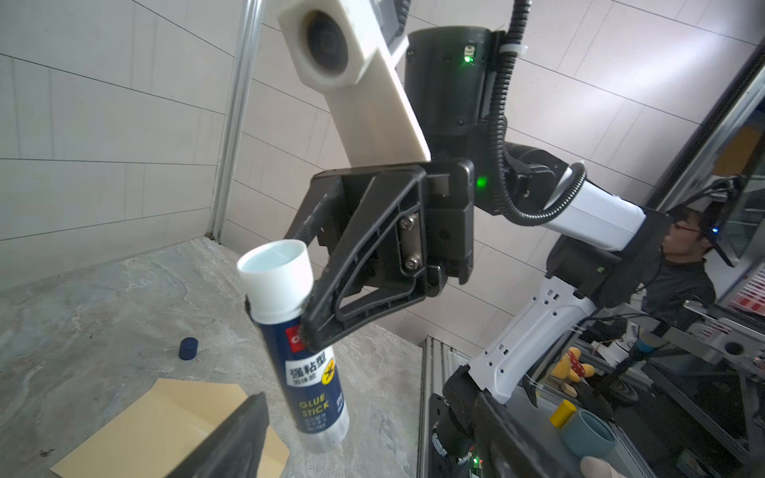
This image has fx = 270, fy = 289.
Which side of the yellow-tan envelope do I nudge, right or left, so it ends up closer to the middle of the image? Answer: Left
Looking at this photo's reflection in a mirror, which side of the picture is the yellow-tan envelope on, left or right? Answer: Right
